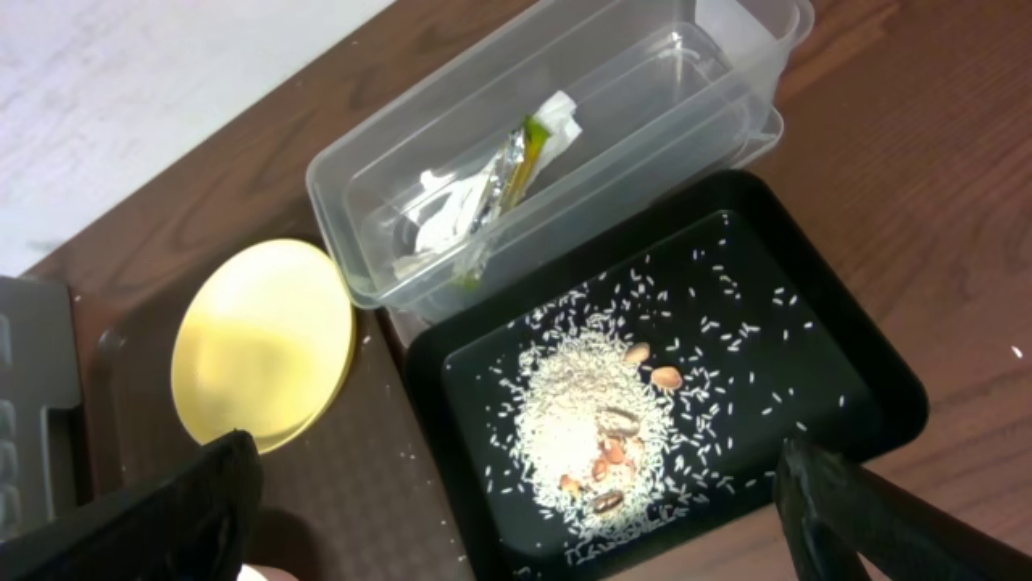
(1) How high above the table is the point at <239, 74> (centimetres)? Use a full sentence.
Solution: Relative to the table, the height of the point at <239, 74> is 3.5 centimetres.
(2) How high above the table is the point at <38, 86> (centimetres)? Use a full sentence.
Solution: Measured up from the table, the point at <38, 86> is at 13.1 centimetres.
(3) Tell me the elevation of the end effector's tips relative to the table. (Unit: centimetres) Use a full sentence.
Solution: To bring its tips level with the table, the hand must descend 26.5 centimetres.
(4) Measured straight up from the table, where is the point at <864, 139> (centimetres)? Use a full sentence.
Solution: Measured up from the table, the point at <864, 139> is at 0.0 centimetres.
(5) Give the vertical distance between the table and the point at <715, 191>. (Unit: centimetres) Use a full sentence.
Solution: The point at <715, 191> is 2.6 centimetres above the table.
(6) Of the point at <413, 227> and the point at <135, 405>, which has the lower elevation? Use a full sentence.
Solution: The one that's lower is the point at <135, 405>.
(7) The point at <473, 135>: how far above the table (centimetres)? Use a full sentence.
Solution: The point at <473, 135> is 3.6 centimetres above the table.
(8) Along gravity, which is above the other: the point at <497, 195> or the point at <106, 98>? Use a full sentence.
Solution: Of the point at <497, 195> and the point at <106, 98>, the point at <106, 98> is higher.
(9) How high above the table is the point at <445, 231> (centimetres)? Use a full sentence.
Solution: The point at <445, 231> is 2.8 centimetres above the table.
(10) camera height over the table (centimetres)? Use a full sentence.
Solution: The lens's height over the table is 36.1 centimetres.
